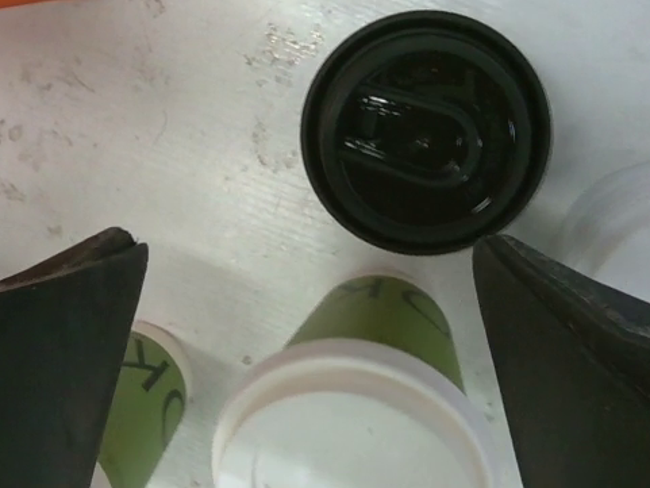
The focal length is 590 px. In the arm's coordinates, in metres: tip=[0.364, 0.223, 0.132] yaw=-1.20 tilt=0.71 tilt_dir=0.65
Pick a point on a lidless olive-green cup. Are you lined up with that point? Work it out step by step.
Lidless olive-green cup: at (375, 311)
Spot straight below the gripper: (346, 190)
Gap right in the image ≈ 0.010 m
Gap up in the image ≈ -0.048 m
Image right, in the arm's axes = (cos(yaw), sin(yaw)) = (cos(-1.20), sin(-1.20)) = (0.362, -0.932)
Image up, in the arm's axes = (-sin(yaw), cos(yaw)) = (0.932, 0.362)
Move = gap right × image right + gap up × image up = 0.010 × (0.362, -0.932) + (-0.048) × (0.932, 0.362) = (-0.041, -0.027) m
Target = tip + move = (0.364, 0.223) + (-0.041, -0.027) = (0.323, 0.196) m
Distance to move = √((-0.041)² + (-0.027)²) = 0.049 m
Lined up (within 0.02 m)? 0.049 ≥ 0.02, so no
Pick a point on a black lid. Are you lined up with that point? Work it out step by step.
Black lid: at (427, 123)
Spot straight below the gripper: (346, 190)
Gap right in the image ≈ 0.027 m
Gap up in the image ≈ 0.023 m
Image right, in the arm's axes = (cos(yaw), sin(yaw)) = (cos(-1.20), sin(-1.20)) = (0.362, -0.932)
Image up, in the arm's axes = (-sin(yaw), cos(yaw)) = (0.932, 0.362)
Move = gap right × image right + gap up × image up = 0.027 × (0.362, -0.932) + 0.023 × (0.932, 0.362) = (0.031, -0.017) m
Target = tip + move = (0.364, 0.223) + (0.031, -0.017) = (0.395, 0.206) m
Distance to move = √(0.031² + (-0.017)²) = 0.035 m
Lined up (within 0.02 m)? 0.035 ≥ 0.02, so no
